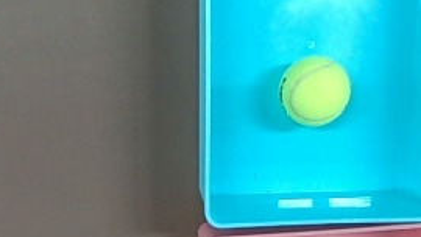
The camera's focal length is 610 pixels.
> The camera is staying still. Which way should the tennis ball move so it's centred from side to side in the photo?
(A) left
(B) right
A
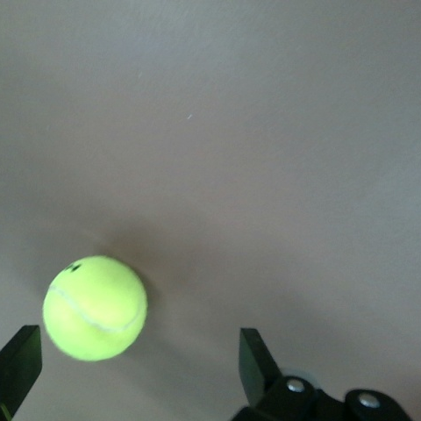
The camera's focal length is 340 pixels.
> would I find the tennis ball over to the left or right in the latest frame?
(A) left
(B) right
A
